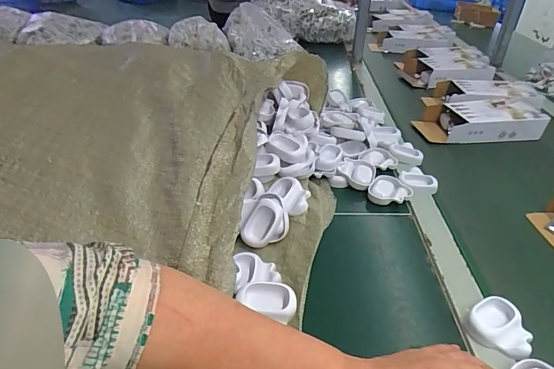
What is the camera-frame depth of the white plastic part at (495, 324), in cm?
39.9
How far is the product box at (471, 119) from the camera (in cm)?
74.9
